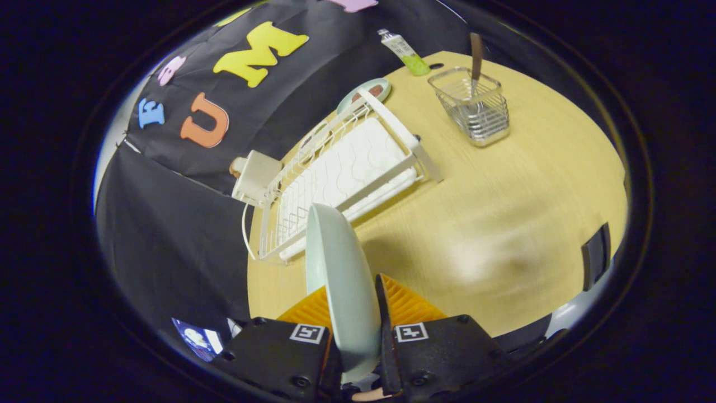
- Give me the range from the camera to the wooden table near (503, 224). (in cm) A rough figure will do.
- 15 cm
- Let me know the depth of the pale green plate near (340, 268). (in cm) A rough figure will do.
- 10 cm
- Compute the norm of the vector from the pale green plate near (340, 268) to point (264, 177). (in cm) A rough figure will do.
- 60 cm
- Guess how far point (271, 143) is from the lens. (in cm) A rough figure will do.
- 75 cm
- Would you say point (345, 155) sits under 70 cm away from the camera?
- yep
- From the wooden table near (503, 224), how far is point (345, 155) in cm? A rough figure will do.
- 35 cm
